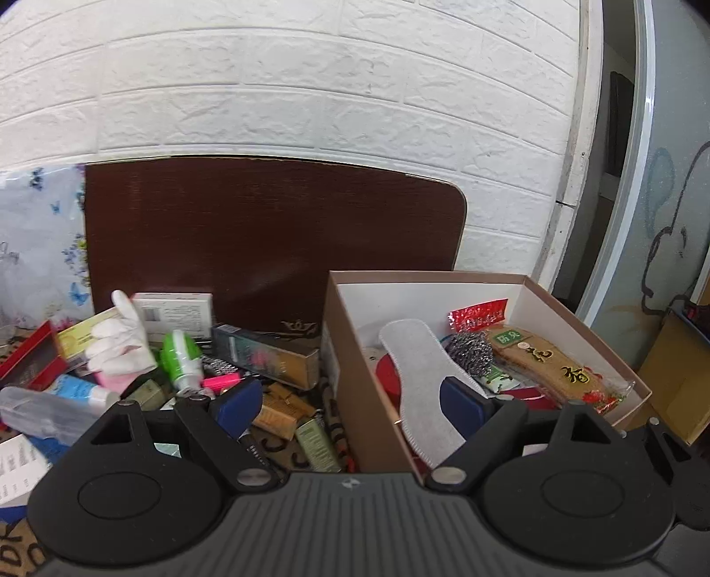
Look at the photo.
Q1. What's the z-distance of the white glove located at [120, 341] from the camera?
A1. 294 millimetres

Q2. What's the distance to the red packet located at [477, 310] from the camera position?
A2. 434 millimetres

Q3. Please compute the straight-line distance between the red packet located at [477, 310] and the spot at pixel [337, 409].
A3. 241 millimetres

